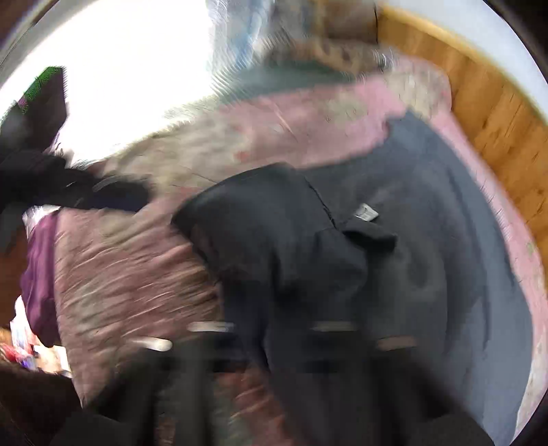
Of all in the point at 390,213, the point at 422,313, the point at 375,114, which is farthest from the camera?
the point at 375,114

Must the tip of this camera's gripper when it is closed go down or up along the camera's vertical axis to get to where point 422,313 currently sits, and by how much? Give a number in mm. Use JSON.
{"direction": "down", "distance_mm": 35}

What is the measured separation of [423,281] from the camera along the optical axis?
156 millimetres

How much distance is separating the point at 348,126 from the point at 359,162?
8.7 centimetres

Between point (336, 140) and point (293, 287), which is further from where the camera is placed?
point (336, 140)

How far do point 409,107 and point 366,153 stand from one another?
20.2cm

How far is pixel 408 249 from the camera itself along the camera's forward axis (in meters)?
0.174

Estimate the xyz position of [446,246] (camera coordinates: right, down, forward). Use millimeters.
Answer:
(188, 16, 171)

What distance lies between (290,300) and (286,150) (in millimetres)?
187

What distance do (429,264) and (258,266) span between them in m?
0.164

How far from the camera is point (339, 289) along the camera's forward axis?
150 millimetres

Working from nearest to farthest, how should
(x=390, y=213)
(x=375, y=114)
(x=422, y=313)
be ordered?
1. (x=422, y=313)
2. (x=390, y=213)
3. (x=375, y=114)

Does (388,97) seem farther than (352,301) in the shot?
Yes

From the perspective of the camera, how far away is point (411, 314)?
0.467 feet

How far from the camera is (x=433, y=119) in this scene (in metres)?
0.277

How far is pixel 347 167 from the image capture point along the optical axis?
23.3 centimetres

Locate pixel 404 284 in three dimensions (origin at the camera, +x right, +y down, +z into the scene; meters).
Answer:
(0.117, 0.047, 0.157)

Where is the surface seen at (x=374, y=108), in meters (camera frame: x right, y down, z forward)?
(0.181, -0.218, 0.299)

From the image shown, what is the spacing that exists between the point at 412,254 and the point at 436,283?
0.039 metres

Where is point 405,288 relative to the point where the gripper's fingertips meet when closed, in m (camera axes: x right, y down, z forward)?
(0.116, 0.013, 0.026)

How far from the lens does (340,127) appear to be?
0.910 feet

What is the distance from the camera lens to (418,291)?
15.2 centimetres

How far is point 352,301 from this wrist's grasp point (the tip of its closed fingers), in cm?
6.8

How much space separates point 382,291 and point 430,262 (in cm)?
6.7

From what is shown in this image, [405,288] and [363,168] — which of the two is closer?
[405,288]

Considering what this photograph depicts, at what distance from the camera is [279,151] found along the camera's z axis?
0.830 feet
